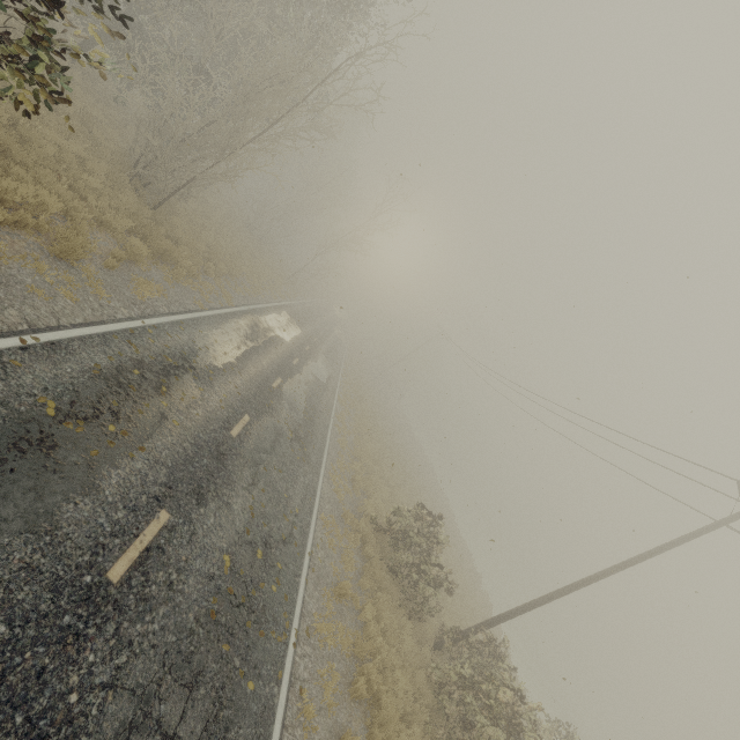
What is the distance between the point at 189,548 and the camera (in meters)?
6.29

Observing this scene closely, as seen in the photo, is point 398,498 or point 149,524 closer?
point 149,524

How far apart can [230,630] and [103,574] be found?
2374 millimetres

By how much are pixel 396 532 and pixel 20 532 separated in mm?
11900

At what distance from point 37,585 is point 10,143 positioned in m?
10.1

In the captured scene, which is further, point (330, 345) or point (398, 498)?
point (330, 345)

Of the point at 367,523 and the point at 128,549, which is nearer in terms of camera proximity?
the point at 128,549

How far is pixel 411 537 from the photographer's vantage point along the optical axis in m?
14.5

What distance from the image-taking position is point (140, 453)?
21.7 feet

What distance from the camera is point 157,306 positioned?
35.8ft

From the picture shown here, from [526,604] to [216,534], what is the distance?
1153 centimetres

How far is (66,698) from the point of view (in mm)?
3785

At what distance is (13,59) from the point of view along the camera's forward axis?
5.21m

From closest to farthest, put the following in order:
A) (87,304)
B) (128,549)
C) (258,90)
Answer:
(128,549) → (87,304) → (258,90)

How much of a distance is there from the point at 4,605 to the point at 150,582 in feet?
5.79

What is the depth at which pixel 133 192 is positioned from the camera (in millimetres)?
13711

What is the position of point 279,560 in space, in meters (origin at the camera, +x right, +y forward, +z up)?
(-2.06, 8.40, -4.32)

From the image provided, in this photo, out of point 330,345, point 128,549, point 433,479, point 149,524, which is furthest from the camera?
point 433,479

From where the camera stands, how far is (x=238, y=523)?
25.7 ft

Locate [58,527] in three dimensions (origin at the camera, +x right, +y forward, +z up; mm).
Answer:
(-3951, 4691, -2001)

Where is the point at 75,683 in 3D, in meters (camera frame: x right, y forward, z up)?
(-3.12, 3.92, -3.33)
